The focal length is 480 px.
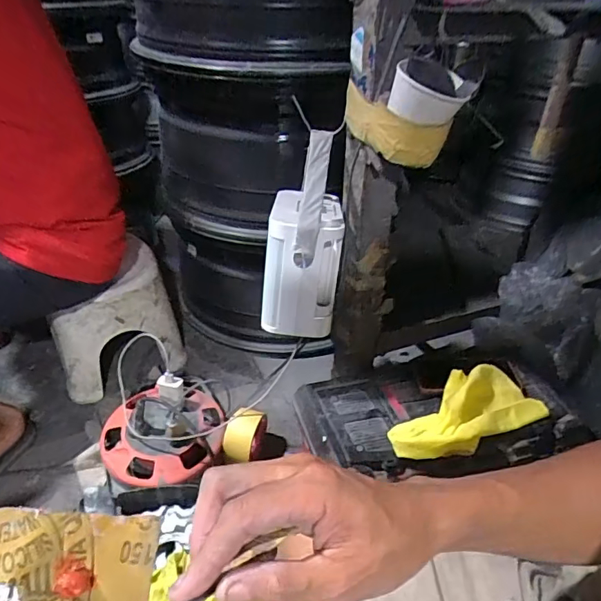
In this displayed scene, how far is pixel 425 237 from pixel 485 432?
0.69 m

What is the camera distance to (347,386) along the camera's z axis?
75.4cm

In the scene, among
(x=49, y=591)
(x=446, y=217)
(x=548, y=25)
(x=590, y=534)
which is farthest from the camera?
(x=446, y=217)

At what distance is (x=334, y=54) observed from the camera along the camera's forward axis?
0.71 metres

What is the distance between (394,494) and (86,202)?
0.63 metres

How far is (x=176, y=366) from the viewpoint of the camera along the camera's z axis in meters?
1.00

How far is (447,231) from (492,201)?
128mm

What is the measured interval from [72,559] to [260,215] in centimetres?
70.5

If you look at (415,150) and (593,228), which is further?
(593,228)

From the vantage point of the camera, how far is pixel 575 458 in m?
0.37

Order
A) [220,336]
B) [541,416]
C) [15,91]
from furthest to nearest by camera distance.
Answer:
[220,336]
[541,416]
[15,91]

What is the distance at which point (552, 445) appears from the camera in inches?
27.62

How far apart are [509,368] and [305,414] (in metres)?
0.34

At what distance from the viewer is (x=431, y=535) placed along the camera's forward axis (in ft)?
0.92

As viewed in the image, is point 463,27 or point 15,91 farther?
point 15,91

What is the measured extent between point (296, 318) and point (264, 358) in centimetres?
43.7

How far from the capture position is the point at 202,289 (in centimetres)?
105.1

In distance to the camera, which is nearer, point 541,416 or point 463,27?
point 463,27

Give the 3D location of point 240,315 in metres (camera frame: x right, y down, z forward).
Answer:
(-0.131, 0.033, 1.046)

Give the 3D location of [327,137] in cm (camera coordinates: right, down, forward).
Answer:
(3.4, -20.7, 60.7)

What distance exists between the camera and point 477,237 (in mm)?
1257

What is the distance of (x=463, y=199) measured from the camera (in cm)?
115.1

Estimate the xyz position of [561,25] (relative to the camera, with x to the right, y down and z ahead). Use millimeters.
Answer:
(295, -312, 540)
